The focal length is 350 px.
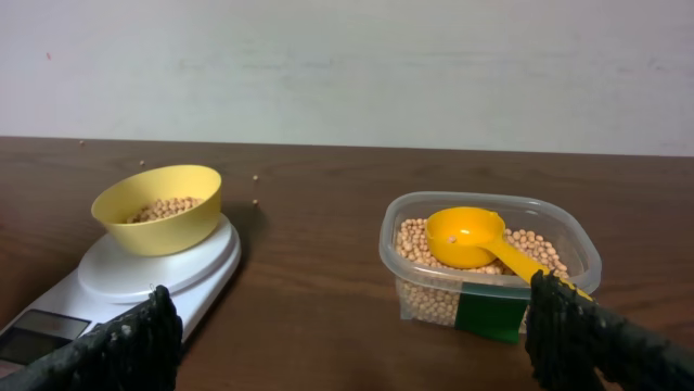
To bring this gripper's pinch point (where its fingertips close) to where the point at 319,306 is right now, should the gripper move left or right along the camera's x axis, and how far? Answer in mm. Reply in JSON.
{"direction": "left", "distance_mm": 21}

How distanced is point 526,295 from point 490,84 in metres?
0.390

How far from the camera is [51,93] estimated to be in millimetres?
698

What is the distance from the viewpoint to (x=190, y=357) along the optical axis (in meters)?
0.277

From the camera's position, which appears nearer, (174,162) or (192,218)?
(192,218)

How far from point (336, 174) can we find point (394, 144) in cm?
13.6

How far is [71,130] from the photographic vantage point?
0.735 m

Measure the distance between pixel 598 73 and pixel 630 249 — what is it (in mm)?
275

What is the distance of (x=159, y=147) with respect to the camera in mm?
675

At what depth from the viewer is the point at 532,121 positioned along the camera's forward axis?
0.545m

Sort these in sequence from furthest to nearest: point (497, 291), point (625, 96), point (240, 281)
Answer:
point (625, 96) > point (240, 281) > point (497, 291)

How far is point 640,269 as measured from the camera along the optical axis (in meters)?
0.328

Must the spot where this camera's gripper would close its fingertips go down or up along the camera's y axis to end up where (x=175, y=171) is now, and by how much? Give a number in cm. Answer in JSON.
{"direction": "up", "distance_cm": 6.0}

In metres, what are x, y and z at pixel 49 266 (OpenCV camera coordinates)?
(-0.325, 0.081, 0.385)

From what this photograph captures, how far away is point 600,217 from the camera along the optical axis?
402 mm

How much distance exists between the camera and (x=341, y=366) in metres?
0.264

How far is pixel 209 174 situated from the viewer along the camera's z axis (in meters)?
0.375

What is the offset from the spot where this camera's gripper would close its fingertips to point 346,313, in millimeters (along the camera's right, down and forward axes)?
(3, 69, 212)

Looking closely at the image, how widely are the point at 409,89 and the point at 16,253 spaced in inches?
22.09

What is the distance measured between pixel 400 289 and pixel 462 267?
51 mm

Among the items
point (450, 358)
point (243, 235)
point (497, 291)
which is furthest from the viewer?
point (243, 235)

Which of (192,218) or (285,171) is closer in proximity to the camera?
(192,218)

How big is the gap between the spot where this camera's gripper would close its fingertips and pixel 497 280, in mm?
182

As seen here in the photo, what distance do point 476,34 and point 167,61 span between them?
1.681 ft

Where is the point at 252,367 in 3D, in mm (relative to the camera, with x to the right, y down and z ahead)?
(-70, 133, 268)

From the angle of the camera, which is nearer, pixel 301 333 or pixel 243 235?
pixel 301 333

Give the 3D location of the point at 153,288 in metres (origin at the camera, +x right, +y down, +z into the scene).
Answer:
(-0.158, 0.079, 0.290)
